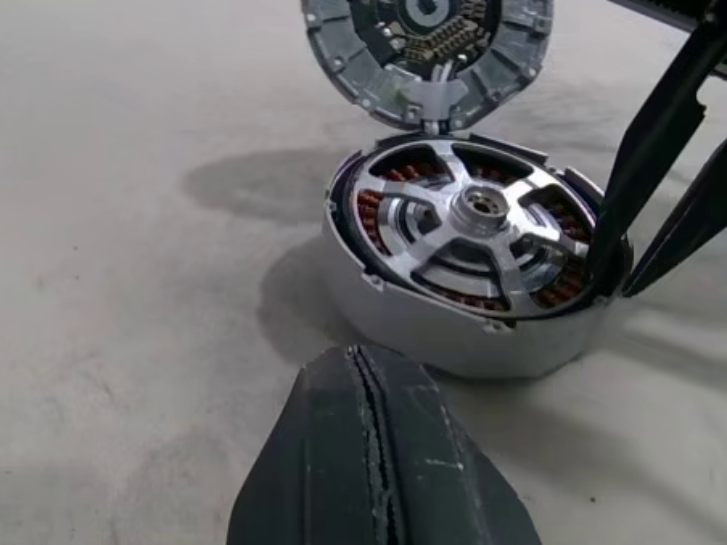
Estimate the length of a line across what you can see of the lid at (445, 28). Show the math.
Physical size: about 8.1 cm
Edge pixels: (308, 28), (550, 28)
Apparent size = 550 - 308 = 242 px
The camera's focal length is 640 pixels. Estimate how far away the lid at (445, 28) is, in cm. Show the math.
Depth = focal length * physical size / apparent size = 640 * 8.1 / 242 = 21.4 cm
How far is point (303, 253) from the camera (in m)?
0.227
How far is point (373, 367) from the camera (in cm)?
8.3
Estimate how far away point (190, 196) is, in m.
0.253
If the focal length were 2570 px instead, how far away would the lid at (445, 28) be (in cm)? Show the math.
Depth = focal length * physical size / apparent size = 2570 * 8.1 / 242 = 86.0 cm
